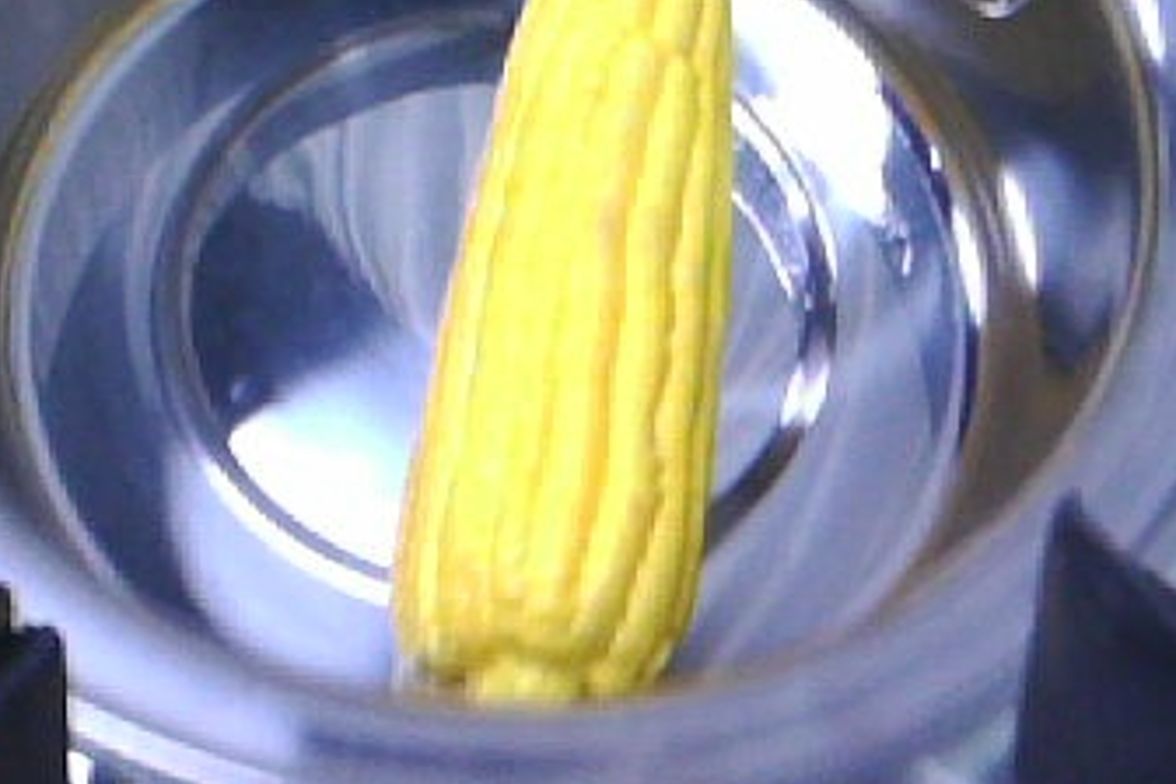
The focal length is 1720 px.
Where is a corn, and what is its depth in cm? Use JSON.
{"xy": [558, 488], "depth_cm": 26.7}
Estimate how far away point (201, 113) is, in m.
0.352
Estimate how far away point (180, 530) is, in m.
0.322
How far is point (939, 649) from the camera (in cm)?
22.4
